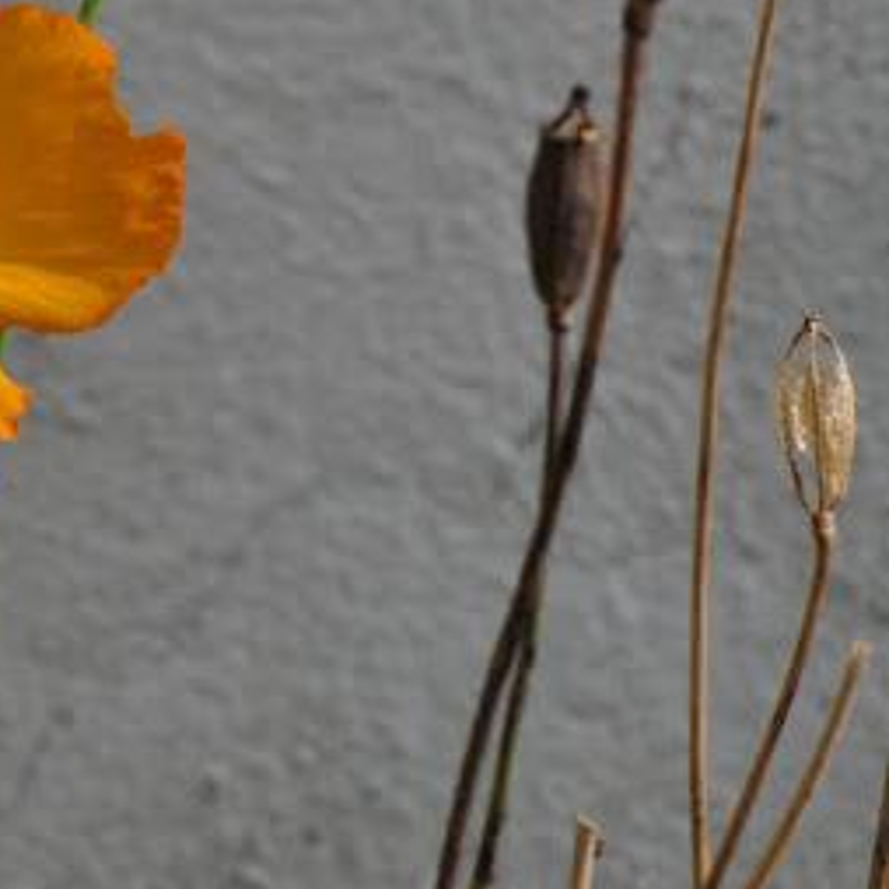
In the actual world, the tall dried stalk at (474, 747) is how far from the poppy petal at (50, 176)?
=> 0.212 metres.
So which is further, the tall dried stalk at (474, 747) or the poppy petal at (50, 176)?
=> The poppy petal.
